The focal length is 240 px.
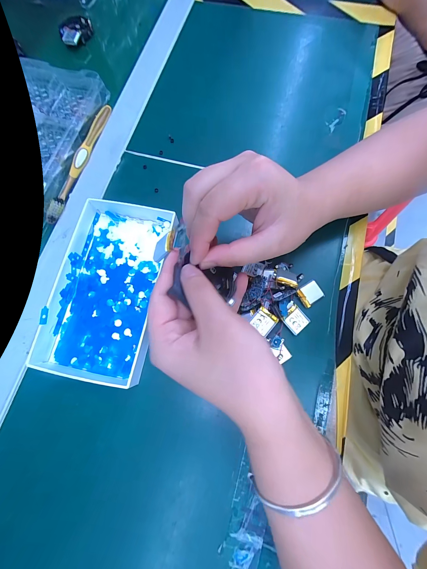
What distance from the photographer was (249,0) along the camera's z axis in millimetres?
372

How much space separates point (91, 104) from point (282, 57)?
0.27 meters

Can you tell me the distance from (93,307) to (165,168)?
0.19 m

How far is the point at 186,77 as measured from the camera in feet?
1.11

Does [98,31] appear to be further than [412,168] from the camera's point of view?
Yes

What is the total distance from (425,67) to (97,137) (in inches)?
24.25

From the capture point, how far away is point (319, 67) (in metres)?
0.33

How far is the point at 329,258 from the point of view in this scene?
10.04 inches

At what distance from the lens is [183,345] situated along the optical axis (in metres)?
0.15

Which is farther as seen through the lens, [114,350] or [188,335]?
[114,350]

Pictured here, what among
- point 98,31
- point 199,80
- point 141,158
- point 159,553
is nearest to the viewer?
point 159,553

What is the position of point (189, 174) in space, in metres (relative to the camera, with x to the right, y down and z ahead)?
(-0.029, -0.134, 0.290)

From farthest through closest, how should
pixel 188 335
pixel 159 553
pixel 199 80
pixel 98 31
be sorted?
pixel 98 31 → pixel 199 80 → pixel 159 553 → pixel 188 335

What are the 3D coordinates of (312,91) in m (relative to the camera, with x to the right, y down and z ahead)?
(0.132, -0.256, 0.315)

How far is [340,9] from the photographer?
0.36 metres

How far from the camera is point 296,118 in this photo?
1.002 feet

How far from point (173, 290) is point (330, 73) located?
1.246ft

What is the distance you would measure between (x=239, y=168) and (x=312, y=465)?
18.7cm

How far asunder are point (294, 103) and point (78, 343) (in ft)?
1.27

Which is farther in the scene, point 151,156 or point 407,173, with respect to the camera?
point 151,156

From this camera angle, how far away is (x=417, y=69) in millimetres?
461

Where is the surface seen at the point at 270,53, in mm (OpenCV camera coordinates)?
(81, -328, 337)

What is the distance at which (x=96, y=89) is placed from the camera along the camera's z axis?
31.7 centimetres
